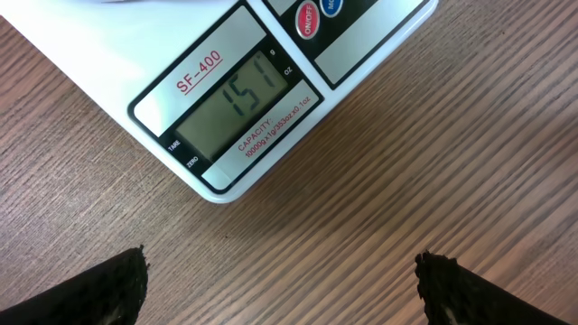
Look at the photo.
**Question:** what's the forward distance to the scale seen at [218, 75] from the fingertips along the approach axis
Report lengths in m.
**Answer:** That'd be 0.058 metres.

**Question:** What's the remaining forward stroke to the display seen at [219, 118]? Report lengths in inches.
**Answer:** Approx. 2.1 inches.

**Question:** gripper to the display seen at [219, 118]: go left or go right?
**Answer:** left

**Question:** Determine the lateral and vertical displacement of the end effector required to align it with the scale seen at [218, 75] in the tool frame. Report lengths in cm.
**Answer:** Move the gripper 3.0 centimetres to the left and 5.1 centimetres up.

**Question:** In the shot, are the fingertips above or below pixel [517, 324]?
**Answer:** The fingertips appear above pixel [517, 324] in the shot.

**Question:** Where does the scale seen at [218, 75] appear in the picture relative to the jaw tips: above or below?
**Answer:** In the picture, the scale seen at [218, 75] is above the jaw tips.

